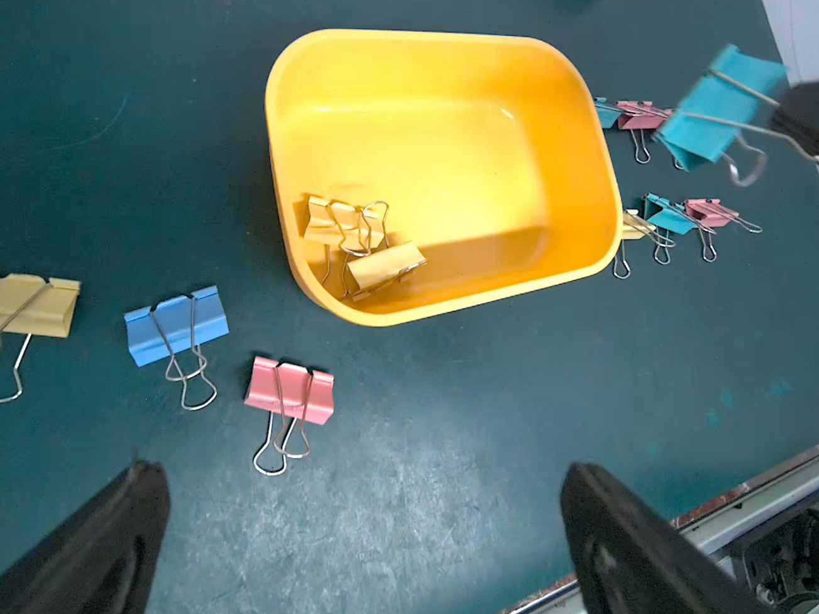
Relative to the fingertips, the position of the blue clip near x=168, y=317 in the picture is higher.
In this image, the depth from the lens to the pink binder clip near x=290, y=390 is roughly 250 millimetres.
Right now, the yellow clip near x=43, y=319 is 199 millimetres from the gripper tips.
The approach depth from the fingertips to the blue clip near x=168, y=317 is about 133 millimetres.
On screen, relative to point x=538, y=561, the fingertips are higher.
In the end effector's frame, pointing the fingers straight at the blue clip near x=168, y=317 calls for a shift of 111 millimetres left and 51 millimetres down.
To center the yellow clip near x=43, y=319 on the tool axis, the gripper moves 161 millimetres left and 37 millimetres down.
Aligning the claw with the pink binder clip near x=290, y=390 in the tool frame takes 44 millimetres left and 95 millimetres down.
